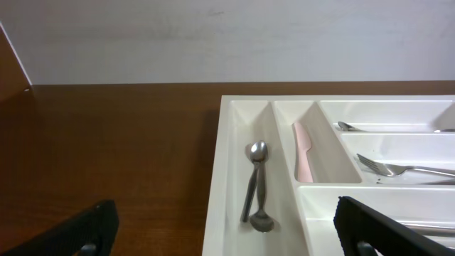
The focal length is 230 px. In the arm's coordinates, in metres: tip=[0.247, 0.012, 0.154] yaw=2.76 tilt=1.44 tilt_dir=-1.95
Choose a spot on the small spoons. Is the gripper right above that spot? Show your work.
Small spoons: at (261, 186)
Going straight down, the gripper lands: below the image
Gap right in the image ≈ 0.043 m
Gap up in the image ≈ 0.158 m
Image right, in the arm's axes = (cos(yaw), sin(yaw)) = (cos(2.76), sin(2.76)) = (-0.928, 0.372)
Image up, in the arm's axes = (-sin(yaw), cos(yaw)) = (-0.372, -0.928)
Move = gap right * image right + gap up * image up = 0.043 * (-0.928, 0.372) + 0.158 * (-0.372, -0.928) = (-0.099, -0.131) m
New position = tip + move = (0.247, 0.012) + (-0.099, -0.131) = (0.148, -0.119) m
Distance to move = sqrt((-0.099)^2 + (-0.131)^2) = 0.164 m
Lined up (within 0.02 m)? 0.164 >= 0.02, so no
